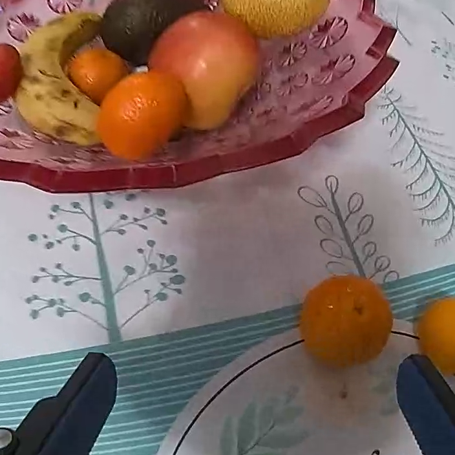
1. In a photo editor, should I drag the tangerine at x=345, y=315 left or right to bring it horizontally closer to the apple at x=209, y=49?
Left
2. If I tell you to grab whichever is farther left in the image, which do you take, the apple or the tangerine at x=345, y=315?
The apple
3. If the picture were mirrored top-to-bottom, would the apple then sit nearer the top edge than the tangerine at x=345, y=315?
No
